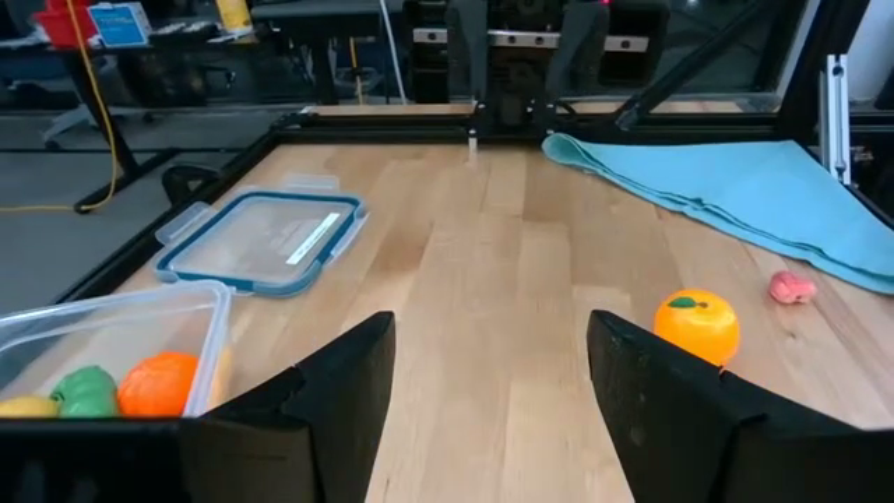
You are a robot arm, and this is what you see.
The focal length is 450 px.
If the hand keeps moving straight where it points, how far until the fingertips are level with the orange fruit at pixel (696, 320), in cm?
About 16.5 centimeters.
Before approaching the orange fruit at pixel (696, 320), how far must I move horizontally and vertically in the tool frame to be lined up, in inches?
Right by 5.9 inches, down by 3.3 inches.
